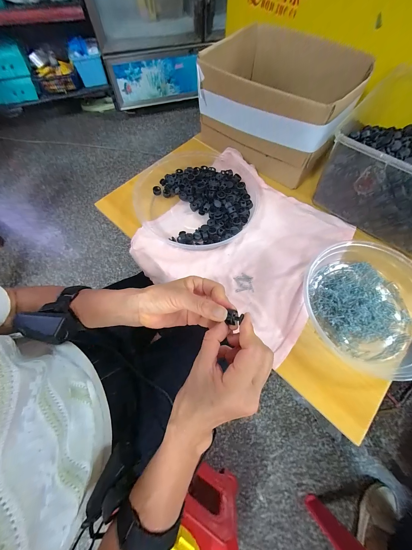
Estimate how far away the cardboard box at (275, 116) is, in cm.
43.8
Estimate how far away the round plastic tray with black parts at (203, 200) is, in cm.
40.7
